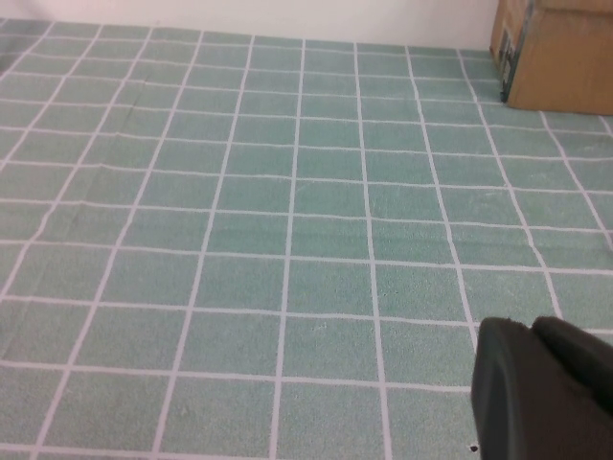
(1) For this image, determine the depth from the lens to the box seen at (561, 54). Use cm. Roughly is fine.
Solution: approximately 45 cm
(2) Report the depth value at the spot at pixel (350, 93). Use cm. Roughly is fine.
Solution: approximately 50 cm
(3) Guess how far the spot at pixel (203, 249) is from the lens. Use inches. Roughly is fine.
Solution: approximately 14 in
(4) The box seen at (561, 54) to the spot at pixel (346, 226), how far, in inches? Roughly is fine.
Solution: approximately 9 in
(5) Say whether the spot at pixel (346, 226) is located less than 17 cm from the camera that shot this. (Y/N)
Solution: N
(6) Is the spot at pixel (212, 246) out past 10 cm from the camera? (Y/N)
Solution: Y
